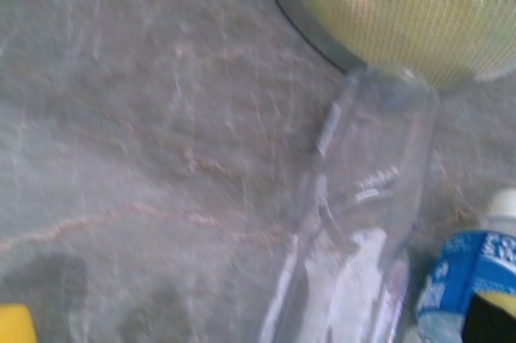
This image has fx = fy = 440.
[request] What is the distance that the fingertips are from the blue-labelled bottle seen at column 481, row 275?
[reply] 6.0 inches
